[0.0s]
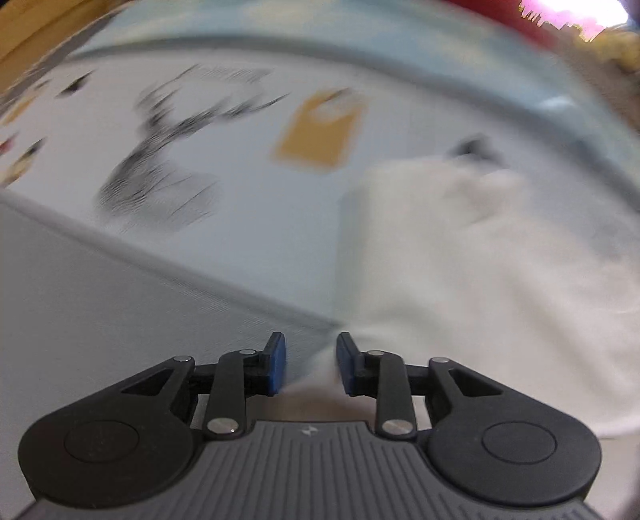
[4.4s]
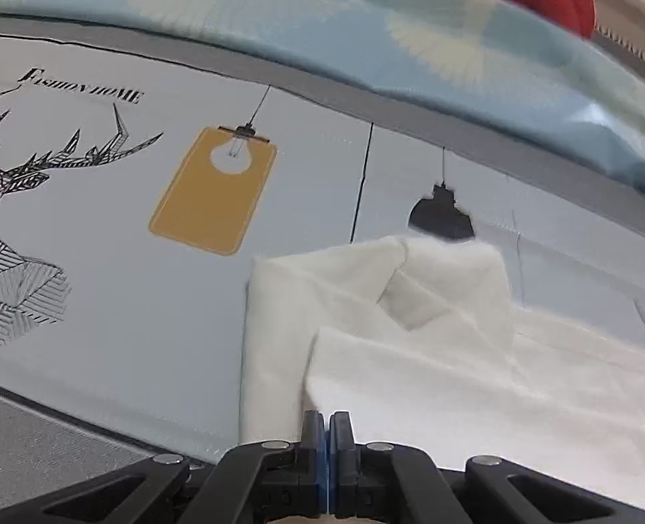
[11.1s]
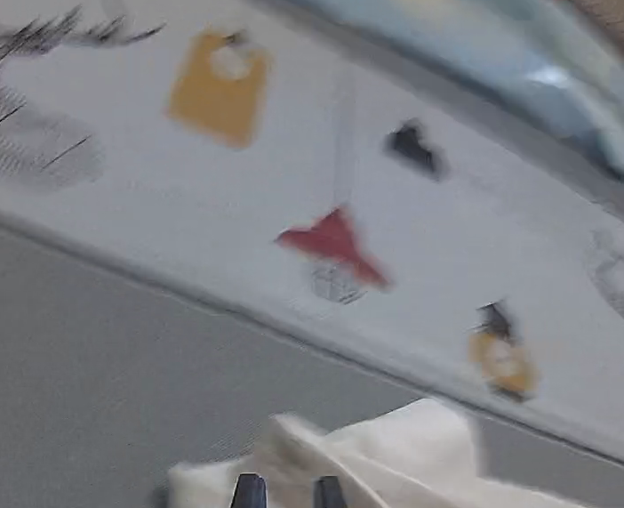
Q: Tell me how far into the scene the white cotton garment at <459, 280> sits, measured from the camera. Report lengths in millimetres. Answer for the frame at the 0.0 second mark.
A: Estimated at 185 millimetres.
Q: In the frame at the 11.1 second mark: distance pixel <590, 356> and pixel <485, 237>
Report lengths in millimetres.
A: Close to 134 millimetres.
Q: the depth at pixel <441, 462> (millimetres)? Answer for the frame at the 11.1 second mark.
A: 316 millimetres.
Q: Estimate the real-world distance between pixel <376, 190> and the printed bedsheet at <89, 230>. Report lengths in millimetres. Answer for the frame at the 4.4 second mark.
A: Around 213 millimetres.
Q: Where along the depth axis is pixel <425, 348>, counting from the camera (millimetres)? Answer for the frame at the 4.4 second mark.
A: Close to 255 millimetres.
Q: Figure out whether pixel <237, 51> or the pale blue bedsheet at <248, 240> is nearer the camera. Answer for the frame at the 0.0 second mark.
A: The nearer one is the pale blue bedsheet at <248, 240>.
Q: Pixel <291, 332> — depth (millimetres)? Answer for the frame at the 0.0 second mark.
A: The camera is 187 millimetres from pixel <291, 332>.
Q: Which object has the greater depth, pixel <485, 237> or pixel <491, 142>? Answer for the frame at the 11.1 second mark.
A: The farther one is pixel <491, 142>.
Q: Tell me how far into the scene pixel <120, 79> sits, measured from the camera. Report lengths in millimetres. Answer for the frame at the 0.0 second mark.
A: Its depth is about 316 millimetres.
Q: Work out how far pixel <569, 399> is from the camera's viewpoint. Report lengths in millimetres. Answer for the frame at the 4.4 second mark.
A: 303 millimetres from the camera.
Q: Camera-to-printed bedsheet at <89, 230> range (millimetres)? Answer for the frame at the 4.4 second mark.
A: 287 millimetres, roughly.
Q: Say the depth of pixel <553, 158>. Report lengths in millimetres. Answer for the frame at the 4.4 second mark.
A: Estimated at 502 millimetres.
